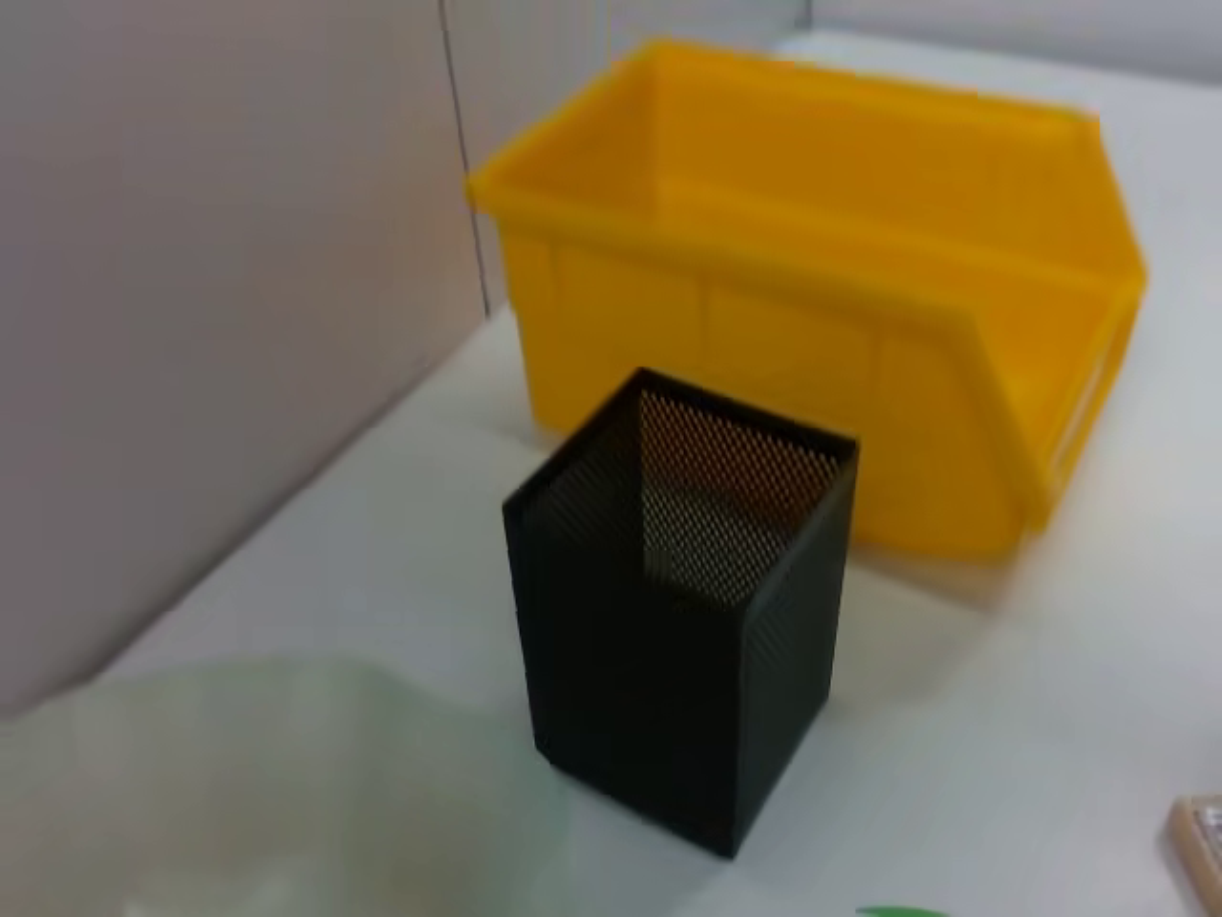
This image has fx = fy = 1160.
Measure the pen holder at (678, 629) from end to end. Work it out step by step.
True size: about 12.8 cm
Edges: (601, 791), (733, 400)
Size in pixels = sqrt((733 - 601)^2 + (791 - 400)^2) = 413 px
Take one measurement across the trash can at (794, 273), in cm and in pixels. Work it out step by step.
True size: about 25.5 cm
Edges: (474, 173), (1117, 374)
Size in pixels = sqrt((1117 - 474)^2 + (374 - 173)^2) = 674 px
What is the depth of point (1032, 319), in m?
0.464
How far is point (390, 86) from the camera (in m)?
0.459
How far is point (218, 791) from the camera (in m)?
0.340
